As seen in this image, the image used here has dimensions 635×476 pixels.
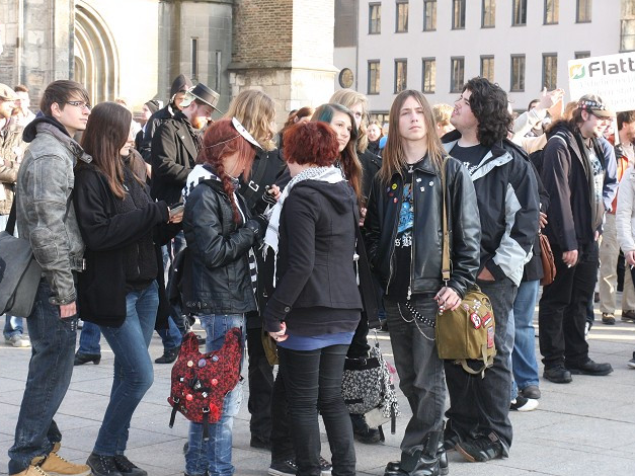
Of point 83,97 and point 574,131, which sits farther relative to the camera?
point 574,131

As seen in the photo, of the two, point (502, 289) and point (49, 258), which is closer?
point (49, 258)

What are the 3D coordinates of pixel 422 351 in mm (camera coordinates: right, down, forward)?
(539, 583, 6386)

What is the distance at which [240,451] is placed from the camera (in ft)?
23.3

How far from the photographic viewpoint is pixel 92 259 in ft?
20.2

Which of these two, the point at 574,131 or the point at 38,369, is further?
the point at 574,131

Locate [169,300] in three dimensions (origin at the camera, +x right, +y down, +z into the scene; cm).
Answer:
(-73, 31, 621)

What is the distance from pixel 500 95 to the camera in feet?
23.0

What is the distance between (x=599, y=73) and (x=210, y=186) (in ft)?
35.3

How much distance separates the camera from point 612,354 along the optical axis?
1060cm

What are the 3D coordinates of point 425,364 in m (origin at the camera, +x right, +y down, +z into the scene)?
(0.55, 0.64, 6.39)

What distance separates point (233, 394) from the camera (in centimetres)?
596

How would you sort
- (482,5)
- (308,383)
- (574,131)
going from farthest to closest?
1. (482,5)
2. (574,131)
3. (308,383)

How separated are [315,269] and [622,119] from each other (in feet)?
24.8

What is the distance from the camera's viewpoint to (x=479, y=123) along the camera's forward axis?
23.0 feet

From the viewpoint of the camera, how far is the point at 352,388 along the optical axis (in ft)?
21.9

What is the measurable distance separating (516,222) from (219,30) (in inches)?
948

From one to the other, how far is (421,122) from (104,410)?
3037mm

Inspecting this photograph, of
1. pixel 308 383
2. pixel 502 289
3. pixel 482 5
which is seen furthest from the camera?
pixel 482 5

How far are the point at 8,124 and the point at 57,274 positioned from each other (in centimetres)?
510

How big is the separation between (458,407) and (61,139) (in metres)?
2.72

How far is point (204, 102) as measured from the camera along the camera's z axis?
30.5ft

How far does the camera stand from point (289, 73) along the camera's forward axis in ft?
97.0
